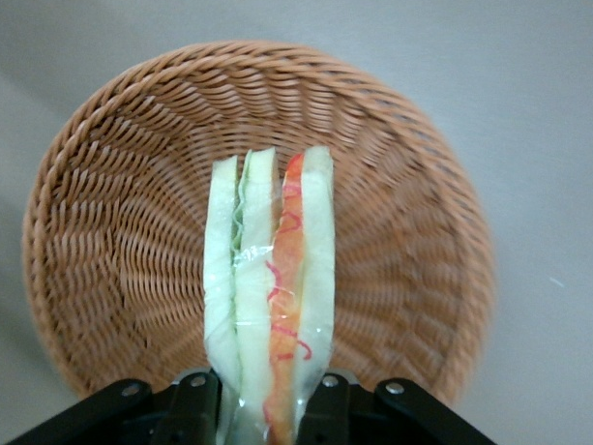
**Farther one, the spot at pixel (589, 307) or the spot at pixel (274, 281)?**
Looks like the spot at pixel (589, 307).

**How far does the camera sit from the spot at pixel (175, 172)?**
The spot at pixel (175, 172) sits about 26.5 centimetres away.

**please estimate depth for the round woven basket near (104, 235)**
Approximately 27.9 centimetres.

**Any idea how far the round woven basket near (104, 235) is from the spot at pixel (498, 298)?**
About 29.3 centimetres.

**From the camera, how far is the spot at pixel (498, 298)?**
About 27.0 centimetres from the camera.

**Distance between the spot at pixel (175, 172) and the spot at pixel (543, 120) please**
Roughly 24.9 centimetres in a straight line.

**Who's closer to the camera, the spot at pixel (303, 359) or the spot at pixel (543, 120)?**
The spot at pixel (303, 359) is closest.

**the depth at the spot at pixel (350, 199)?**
It's 25.3 centimetres away.

